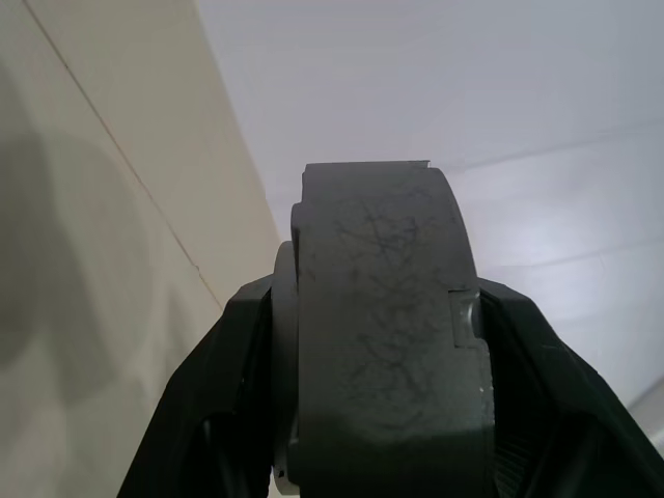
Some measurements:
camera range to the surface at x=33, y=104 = 6 inches
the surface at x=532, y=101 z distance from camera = 20 inches
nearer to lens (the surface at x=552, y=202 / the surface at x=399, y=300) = the surface at x=399, y=300
